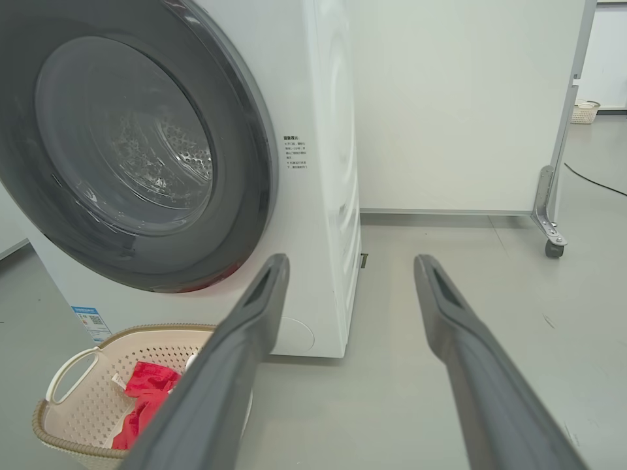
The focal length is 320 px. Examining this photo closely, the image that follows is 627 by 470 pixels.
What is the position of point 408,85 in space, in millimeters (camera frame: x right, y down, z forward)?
(273, -429, 930)

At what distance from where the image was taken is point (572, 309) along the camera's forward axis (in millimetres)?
685

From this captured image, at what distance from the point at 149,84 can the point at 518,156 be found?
0.952 metres

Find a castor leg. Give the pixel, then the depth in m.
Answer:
(550, 245), 0.864 m

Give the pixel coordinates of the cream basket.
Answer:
[68, 391]

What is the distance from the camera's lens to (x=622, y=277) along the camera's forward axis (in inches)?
29.34

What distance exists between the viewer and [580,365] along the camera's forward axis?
553 mm

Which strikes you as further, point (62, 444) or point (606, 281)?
point (606, 281)

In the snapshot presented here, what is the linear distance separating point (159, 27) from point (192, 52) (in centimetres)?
4.5

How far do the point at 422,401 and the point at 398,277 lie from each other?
0.401 meters

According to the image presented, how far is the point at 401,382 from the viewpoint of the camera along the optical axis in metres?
0.596

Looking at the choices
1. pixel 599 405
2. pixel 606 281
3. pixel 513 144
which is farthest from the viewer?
pixel 513 144

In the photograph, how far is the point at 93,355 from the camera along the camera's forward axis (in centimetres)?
58.5

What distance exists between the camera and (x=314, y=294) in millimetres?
579

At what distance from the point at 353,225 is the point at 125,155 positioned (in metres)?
0.489

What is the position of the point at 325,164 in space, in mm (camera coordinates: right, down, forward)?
(18, -103, 480)

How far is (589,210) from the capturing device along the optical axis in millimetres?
1082

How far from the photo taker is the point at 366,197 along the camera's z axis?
1124 mm

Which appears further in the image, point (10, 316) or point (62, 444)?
point (10, 316)
